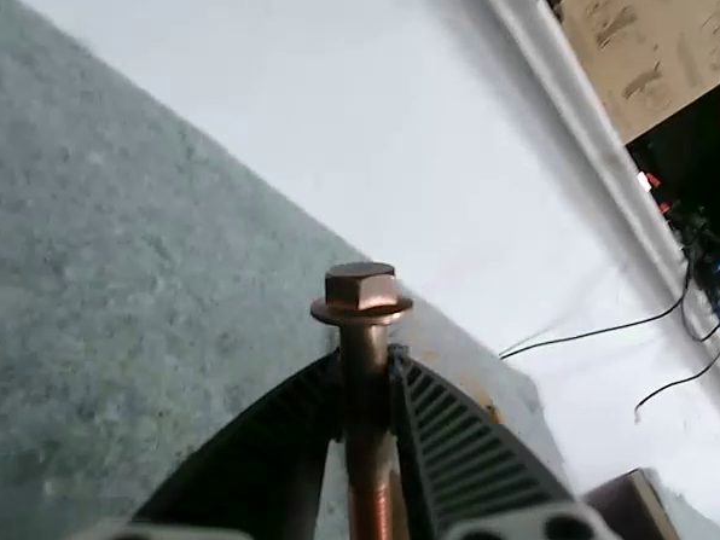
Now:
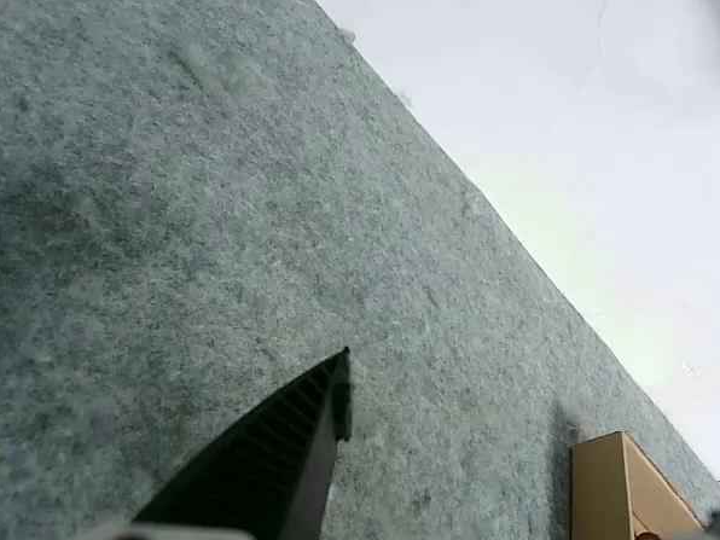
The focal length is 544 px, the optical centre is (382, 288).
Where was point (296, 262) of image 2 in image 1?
out of view
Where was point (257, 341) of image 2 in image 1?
out of view
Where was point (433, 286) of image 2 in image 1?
[161, 239]
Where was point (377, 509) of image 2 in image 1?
[126, 483]
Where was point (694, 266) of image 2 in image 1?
[423, 170]
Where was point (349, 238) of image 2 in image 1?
[29, 202]
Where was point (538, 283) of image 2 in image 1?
[289, 216]
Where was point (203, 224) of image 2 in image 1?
out of view
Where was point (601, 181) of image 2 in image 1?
[320, 103]
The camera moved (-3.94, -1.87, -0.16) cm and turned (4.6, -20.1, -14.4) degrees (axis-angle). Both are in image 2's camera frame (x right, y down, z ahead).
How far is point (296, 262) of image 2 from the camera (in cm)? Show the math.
In image 1: out of view, so can't triangulate
Depth by eye ≈ 27.7 cm
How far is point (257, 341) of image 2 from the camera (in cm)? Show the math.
In image 1: out of view, so can't triangulate
Depth by eye ≈ 23.7 cm
